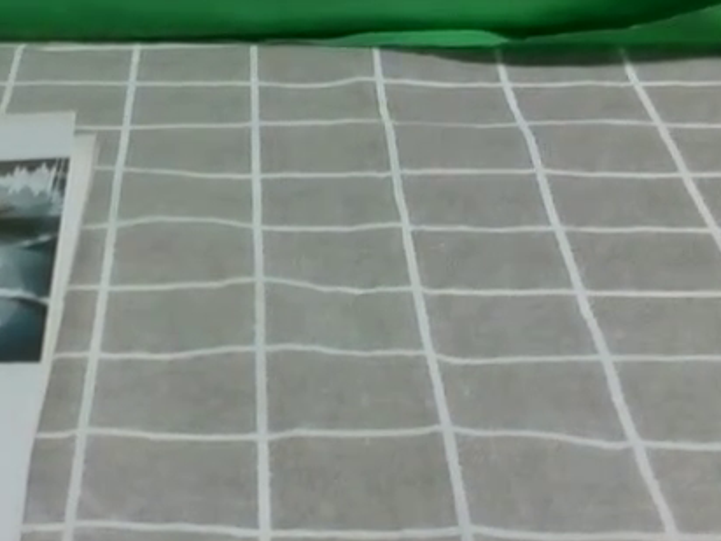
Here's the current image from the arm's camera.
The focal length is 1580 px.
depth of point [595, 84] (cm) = 61.6
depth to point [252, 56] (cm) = 63.2
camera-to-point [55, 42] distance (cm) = 63.9
